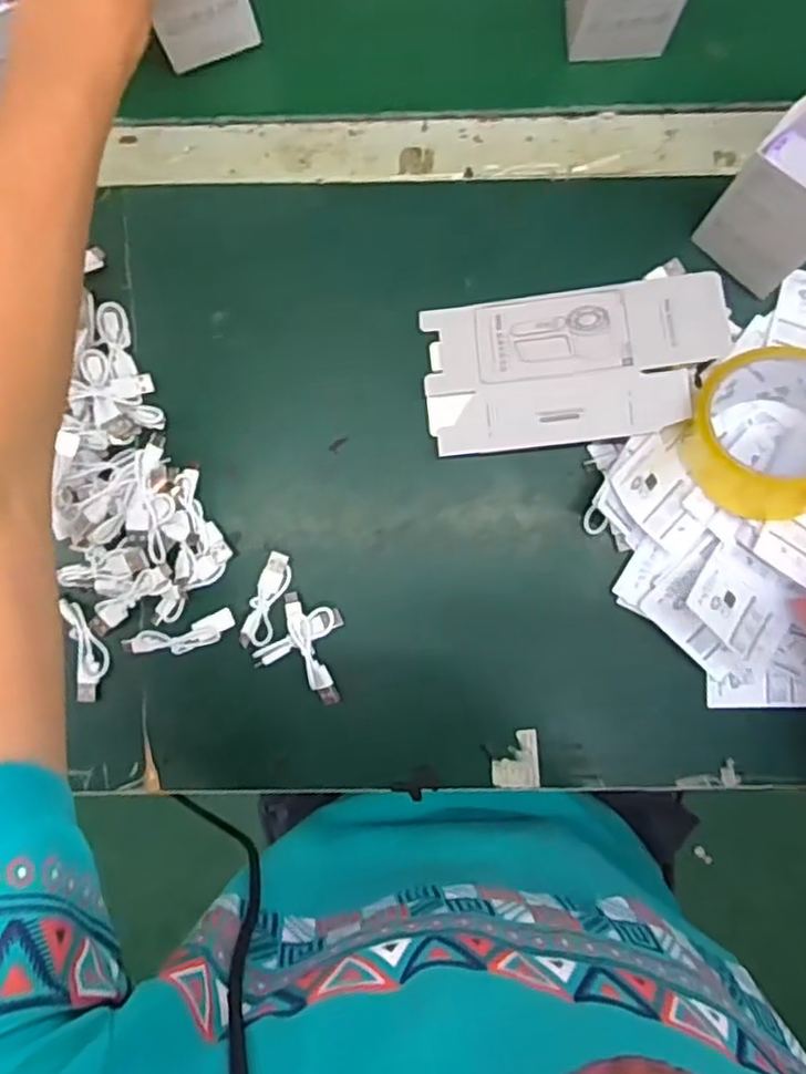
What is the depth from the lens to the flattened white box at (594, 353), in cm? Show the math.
Opposite edges: (423, 389), (732, 345)
Real size parallel to the image plane ≈ 20.0 cm
Apparent size = √((732 − 423)² + (389 − 345)²) = 312 px
Focal length ≈ 750 px
Depth = focal length × real size / apparent size = 750 × 20.0 / 312 = 48.1 cm
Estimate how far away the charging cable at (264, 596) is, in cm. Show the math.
Opposite edges: (281, 552), (250, 649)
Real size parallel to the image plane ≈ 6.6 cm
Apparent size = √((281 − 250)² + (649 − 552)²) = 102 px
Depth = focal length × real size / apparent size = 750 × 6.6 / 102 = 48.5 cm
